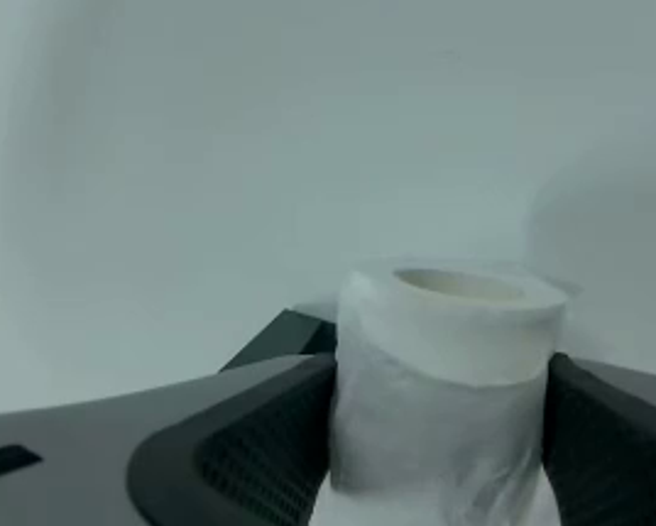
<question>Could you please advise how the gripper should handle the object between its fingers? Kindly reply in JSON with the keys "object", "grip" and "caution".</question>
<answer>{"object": "white roll", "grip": "hold it gently from both sides with even pressure", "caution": "avoid squeezing hard, as the roll could be crushed or its wrapping torn"}</answer>
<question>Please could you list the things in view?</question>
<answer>White roll, two gripper fingers, pale background surface.</answer>
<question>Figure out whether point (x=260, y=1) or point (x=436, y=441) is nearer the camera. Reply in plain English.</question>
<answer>In the comparison between point (x=436, y=441) and point (x=260, y=1), the closer to the camera is point (x=436, y=441).</answer>
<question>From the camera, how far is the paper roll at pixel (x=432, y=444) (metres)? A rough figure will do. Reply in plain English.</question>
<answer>Looking through the camera, the paper roll at pixel (x=432, y=444) is about 0.08 m away.</answer>
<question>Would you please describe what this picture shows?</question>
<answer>A white roll with a hollow centre is held upright between the dark, textured fingers of a gripper, against a plain pale background.</answer>
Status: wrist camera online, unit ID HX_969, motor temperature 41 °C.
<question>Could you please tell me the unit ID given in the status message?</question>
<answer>The unit ID is HX_969.</answer>
